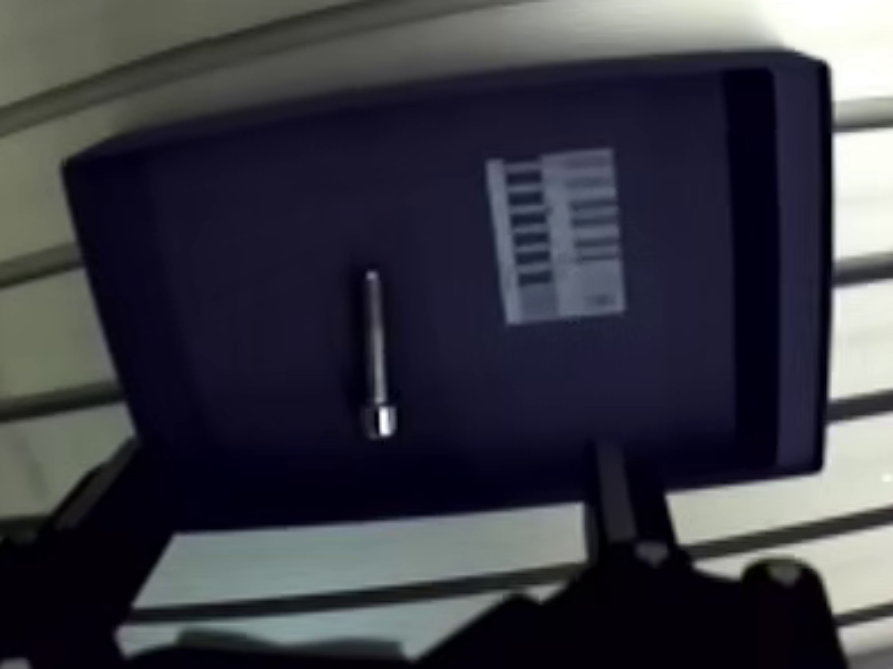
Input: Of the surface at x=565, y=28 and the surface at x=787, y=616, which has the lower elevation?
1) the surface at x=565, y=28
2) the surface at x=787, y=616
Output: 1
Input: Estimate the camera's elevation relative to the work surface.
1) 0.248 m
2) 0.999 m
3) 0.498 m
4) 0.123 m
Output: 1
